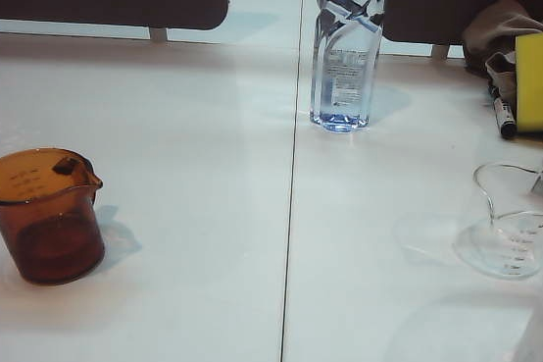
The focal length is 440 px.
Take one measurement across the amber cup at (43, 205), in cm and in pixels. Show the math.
Physical span ≈ 8.2 cm
Endpoints: (42, 148), (46, 284)
Span in pixels = √((46 − 42)² + (284 − 148)²) = 136 px
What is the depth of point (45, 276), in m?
0.263
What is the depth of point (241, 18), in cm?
76.2
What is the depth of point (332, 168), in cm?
39.0
